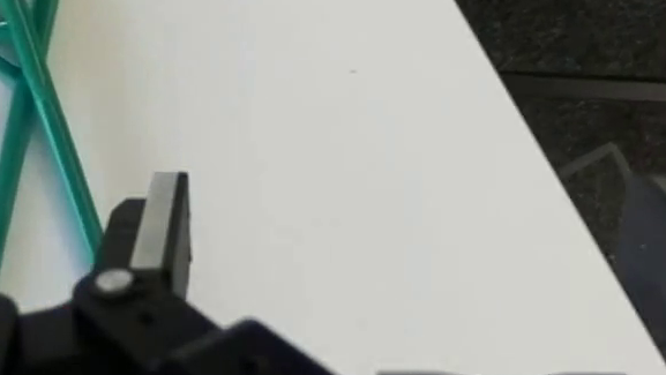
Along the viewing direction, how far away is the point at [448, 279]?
~35.1 centimeters.
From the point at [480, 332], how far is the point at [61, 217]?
~18.7 centimeters.
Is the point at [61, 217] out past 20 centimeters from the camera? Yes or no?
Yes.
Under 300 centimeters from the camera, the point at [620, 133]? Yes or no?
Yes.
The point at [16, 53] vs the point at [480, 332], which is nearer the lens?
The point at [16, 53].
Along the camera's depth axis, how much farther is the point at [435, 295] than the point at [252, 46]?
~5.4 centimeters.
